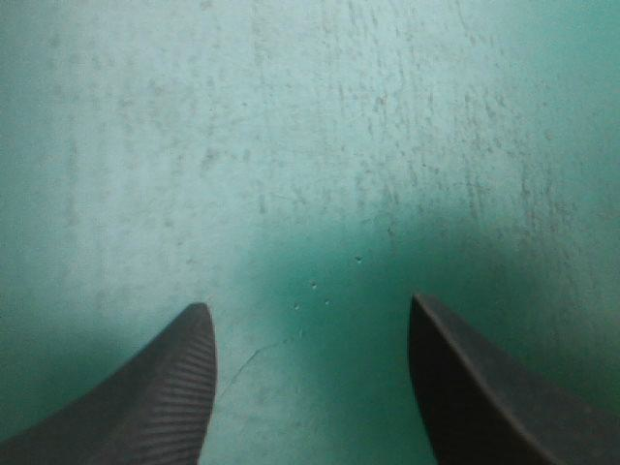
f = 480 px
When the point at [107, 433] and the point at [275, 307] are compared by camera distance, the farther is the point at [275, 307].
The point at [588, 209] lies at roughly 0.359 meters from the camera.
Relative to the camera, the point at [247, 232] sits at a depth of 0.227 meters.
